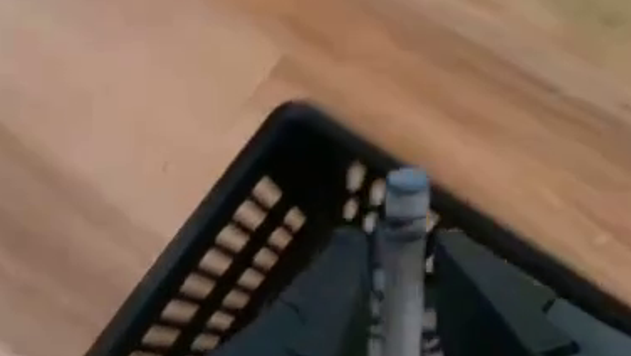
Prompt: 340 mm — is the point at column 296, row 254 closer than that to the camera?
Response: yep

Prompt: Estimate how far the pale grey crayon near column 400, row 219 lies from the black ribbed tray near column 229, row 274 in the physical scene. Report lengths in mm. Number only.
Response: 51

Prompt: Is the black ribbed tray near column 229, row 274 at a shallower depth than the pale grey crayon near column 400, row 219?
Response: nope

